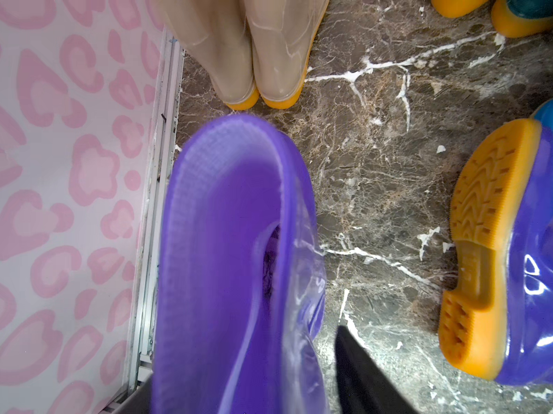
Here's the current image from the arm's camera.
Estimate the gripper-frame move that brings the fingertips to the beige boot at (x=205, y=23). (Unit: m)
Left by 0.046m; up by 0.125m; forward by 0.158m.

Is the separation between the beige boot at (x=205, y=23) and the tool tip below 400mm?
Yes.

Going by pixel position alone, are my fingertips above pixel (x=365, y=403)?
Yes.

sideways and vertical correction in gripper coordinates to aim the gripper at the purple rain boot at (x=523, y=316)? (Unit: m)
Right by 0.228m; down by 0.086m.

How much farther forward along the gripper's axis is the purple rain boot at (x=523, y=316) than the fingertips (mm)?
79mm.

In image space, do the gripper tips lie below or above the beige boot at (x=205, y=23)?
Below.

